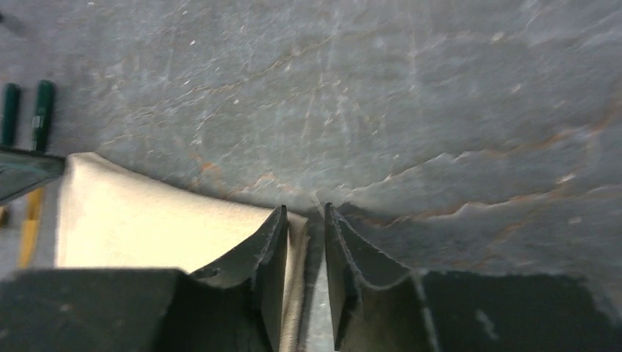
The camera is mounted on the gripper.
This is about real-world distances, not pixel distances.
The straight-line distance between the spot at pixel (573, 129) and the spot at pixel (383, 19) is eighty-nine millimetres.
From the camera's viewpoint, the farther of the spot at pixel (265, 124) and the spot at pixel (621, 251) is the spot at pixel (265, 124).
Straight-line distance, the spot at pixel (621, 251) to the spot at pixel (337, 143): one hundred ten millimetres.
